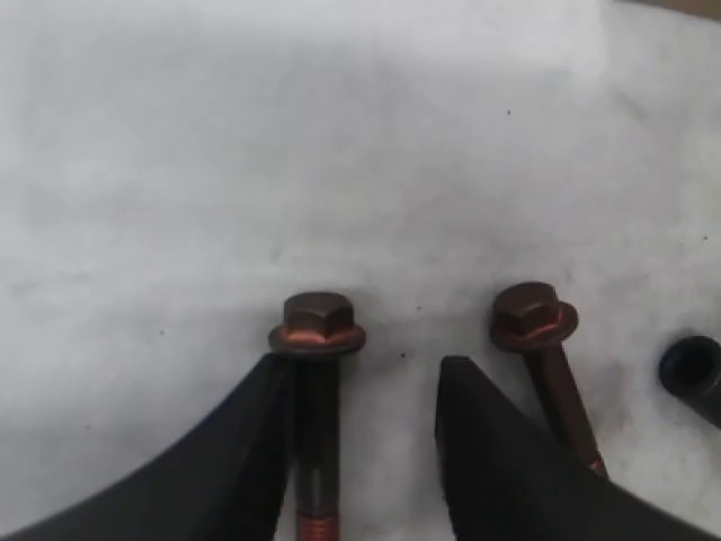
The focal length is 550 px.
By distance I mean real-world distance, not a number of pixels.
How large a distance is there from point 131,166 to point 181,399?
0.050 meters

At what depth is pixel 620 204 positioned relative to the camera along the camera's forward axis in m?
0.143

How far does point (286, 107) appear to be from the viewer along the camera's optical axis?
0.119 meters

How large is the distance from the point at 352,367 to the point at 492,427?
47 millimetres

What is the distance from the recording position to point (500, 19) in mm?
129

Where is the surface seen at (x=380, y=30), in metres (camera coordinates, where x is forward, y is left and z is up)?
(0.122, -0.004, 0.047)

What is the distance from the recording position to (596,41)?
0.448 ft

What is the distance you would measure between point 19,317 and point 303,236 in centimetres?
5.8

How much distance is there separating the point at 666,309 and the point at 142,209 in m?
0.134

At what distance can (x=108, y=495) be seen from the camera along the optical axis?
6.6 cm

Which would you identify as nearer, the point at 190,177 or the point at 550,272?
the point at 190,177

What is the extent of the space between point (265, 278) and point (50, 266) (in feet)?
0.137

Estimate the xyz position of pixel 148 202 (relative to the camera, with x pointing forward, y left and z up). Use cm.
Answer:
(11.3, 4.3, 0.9)

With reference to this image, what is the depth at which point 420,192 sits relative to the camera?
5.06 inches

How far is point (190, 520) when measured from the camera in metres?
0.061

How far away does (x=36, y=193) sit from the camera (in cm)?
10.8

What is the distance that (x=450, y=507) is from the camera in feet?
0.355

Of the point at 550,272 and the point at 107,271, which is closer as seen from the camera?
the point at 107,271

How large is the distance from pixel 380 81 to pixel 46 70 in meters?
0.066

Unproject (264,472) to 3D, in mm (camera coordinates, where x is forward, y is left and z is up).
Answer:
(90, 16, -36)
